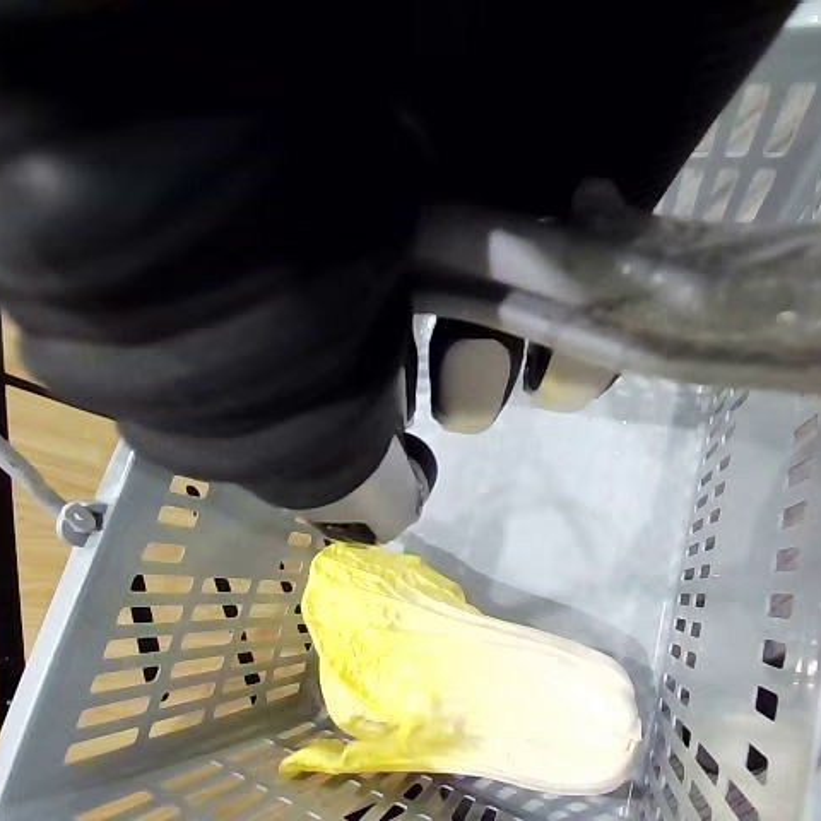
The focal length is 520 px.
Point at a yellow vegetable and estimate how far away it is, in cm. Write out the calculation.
Position in the image: (437, 685)
Edges: (320, 660), (633, 694)
Span in pixels = √((633 − 320)² + (694 − 660)²) = 315 px
Physical span ≈ 17.8 cm
Distance from the camera = focal length × physical span ÷ span in pixels = 520 × 17.8 ÷ 315 = 29.4 cm
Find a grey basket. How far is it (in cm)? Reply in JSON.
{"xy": [147, 671], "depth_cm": 25.3}
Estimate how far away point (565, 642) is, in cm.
28.8
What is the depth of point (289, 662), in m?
0.339
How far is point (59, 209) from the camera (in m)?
0.042
